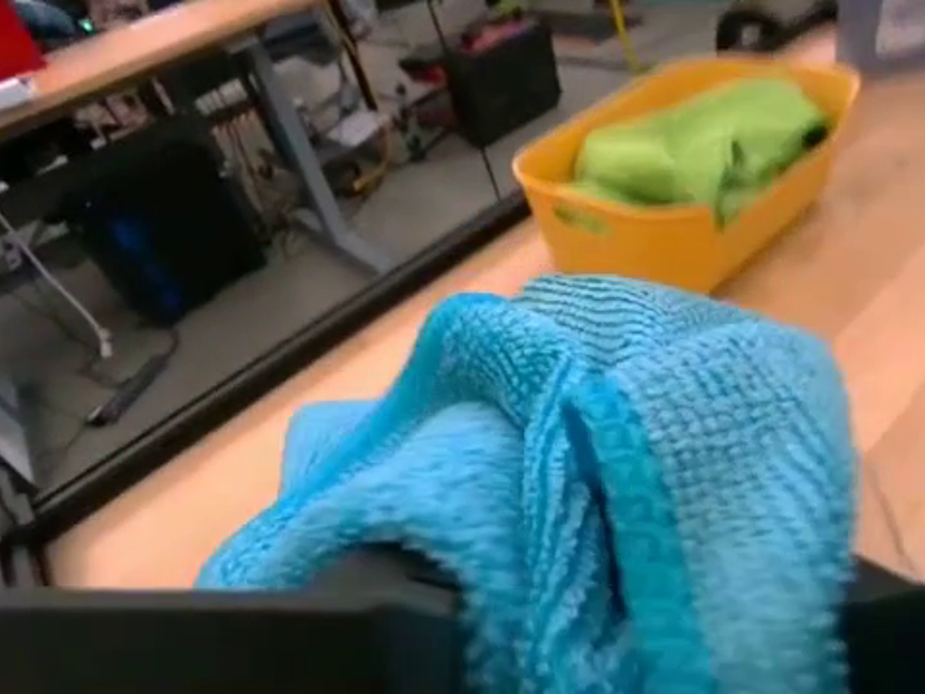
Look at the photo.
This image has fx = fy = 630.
### Estimate the distance from the fingertips to the blue towel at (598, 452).
1.6 in, roughly.

